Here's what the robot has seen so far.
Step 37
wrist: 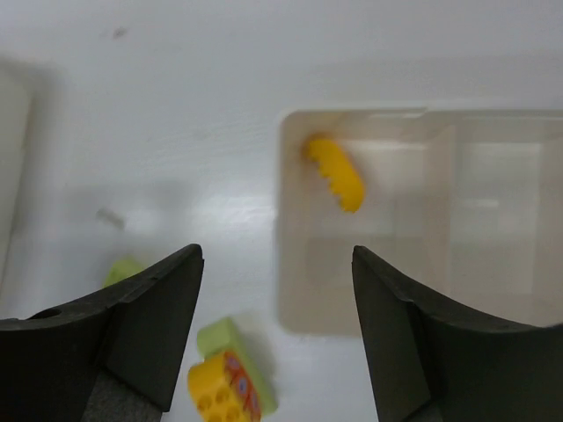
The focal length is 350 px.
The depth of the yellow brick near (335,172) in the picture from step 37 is 258 mm.
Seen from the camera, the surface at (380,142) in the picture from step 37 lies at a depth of 273 mm.
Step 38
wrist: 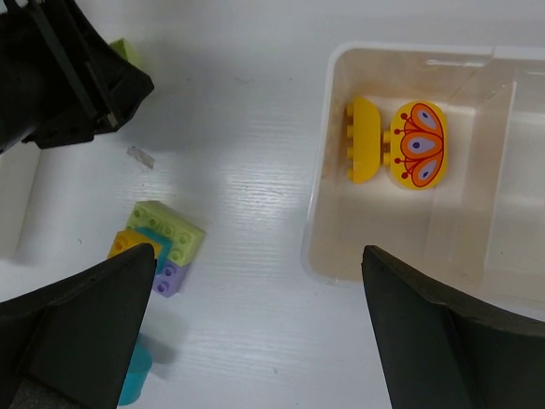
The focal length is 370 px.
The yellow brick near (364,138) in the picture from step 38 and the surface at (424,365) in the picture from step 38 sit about 201 mm from each other.
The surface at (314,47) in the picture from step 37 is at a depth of 283 mm.
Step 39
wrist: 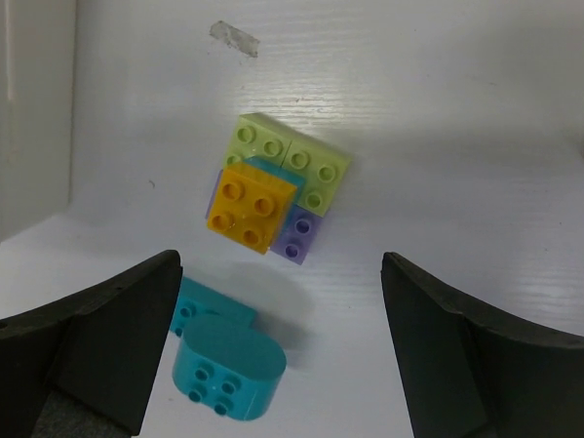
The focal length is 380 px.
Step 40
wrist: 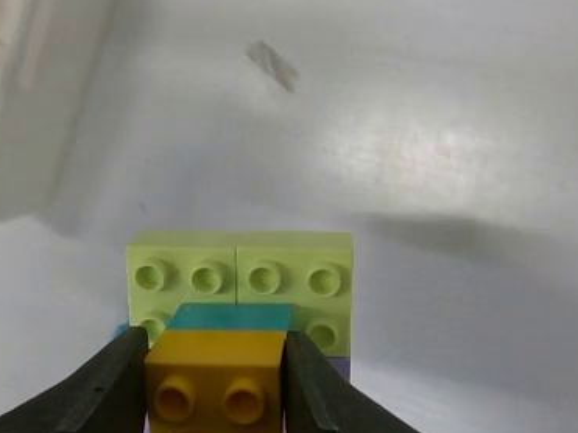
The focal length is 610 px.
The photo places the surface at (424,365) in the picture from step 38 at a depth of 88 mm.
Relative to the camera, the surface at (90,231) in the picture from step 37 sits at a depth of 316 mm.
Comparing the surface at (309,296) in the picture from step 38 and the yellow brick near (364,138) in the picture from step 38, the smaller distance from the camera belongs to the yellow brick near (364,138) in the picture from step 38.
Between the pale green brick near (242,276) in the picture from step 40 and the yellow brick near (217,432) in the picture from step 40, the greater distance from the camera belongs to the pale green brick.
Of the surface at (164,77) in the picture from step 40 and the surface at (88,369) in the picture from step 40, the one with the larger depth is the surface at (164,77) in the picture from step 40.
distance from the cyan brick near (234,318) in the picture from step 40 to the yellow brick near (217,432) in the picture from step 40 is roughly 31 mm
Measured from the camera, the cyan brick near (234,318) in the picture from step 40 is 154 mm away.
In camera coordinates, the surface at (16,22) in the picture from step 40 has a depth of 277 mm.
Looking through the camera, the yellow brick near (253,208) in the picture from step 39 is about 170 mm away.
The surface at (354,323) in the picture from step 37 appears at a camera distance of 292 mm.
